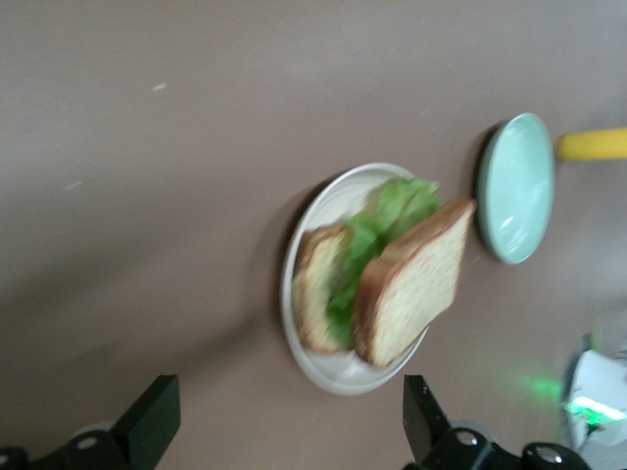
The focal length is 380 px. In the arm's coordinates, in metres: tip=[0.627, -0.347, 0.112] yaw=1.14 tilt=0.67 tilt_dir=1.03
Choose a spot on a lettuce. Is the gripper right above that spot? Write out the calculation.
Lettuce: pixel (404, 201)
Spot straight below the gripper: (193, 312)
Gap right in the picture ≈ 0.187 m
Gap up in the picture ≈ 0.066 m
Picture right, in the arm's axes = (cos(yaw), sin(yaw)) = (cos(1.14), sin(1.14)) = (0.418, 0.909)
Picture up, in the arm's axes = (-sin(yaw), cos(yaw)) = (-0.909, 0.418)
Move = gap right * picture right + gap up * picture up = 0.187 * (0.418, 0.909) + 0.066 * (-0.909, 0.418) = (0.018, 0.198) m
Goal = tip + move = (0.627, -0.347) + (0.018, 0.198) = (0.645, -0.149) m
Distance to move = sqrt(0.018^2 + 0.198^2) = 0.199 m
Lined up (within 0.02 m)? 0.199 >= 0.02, so no
